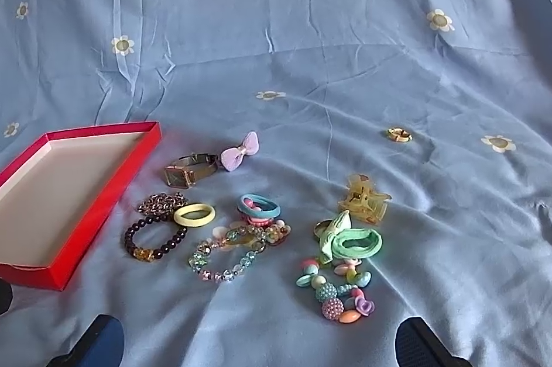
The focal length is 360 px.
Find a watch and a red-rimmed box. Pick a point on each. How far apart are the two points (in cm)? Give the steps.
Watch: pixel (182, 172), depth ≈ 37.2 cm
Red-rimmed box: pixel (30, 227), depth ≈ 34.8 cm
Gap in the image plane ≈ 18.7 cm
Depth gap = 37.2 - 34.8 = 2.4 cm
Total distance = √(gap in the image plane² + depth gap²) = √(18.7² + 2.4²) = 18.9 cm
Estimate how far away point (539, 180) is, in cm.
28.6
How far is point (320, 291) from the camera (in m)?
0.218
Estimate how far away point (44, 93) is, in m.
0.650
